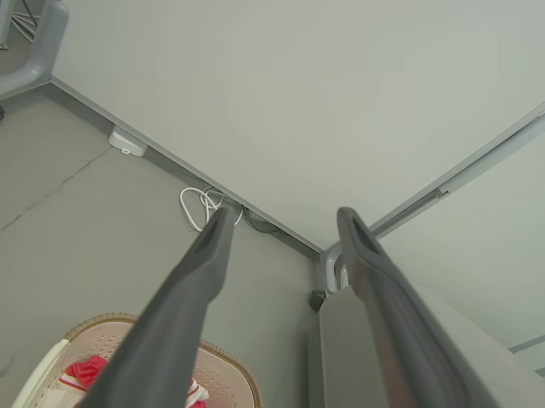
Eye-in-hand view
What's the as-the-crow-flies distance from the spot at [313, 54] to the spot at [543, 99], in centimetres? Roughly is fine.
57
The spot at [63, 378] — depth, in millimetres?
410
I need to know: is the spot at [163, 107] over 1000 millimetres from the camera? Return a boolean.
False
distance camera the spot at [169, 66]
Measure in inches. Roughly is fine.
25
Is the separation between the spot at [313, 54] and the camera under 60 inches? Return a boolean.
True
